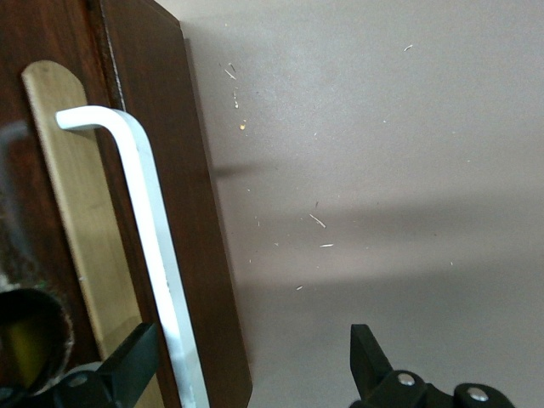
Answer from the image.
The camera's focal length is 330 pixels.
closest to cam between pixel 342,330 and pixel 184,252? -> pixel 184,252
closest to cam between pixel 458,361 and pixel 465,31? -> pixel 465,31
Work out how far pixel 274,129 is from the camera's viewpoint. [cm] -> roughly 27.3 centimetres
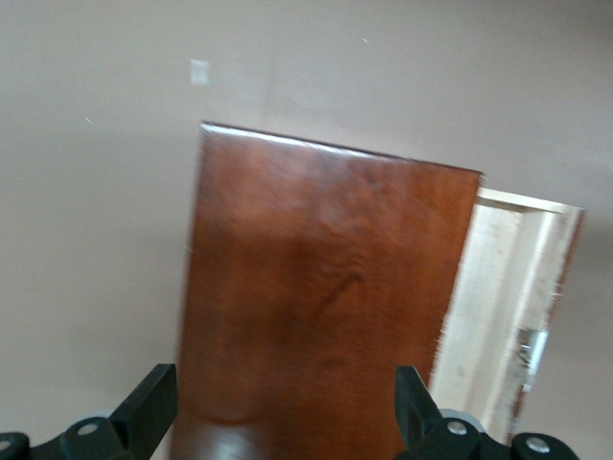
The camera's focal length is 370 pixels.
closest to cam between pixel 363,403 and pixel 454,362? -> pixel 363,403
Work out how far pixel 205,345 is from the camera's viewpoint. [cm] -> roughly 35.3 centimetres
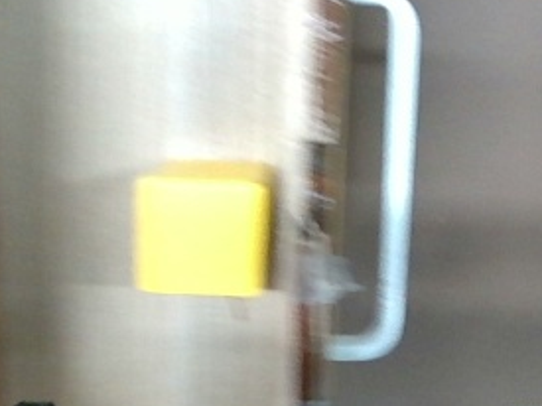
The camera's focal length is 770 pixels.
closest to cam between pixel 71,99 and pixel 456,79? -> pixel 71,99
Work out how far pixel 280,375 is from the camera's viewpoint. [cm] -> roughly 38.8 centimetres
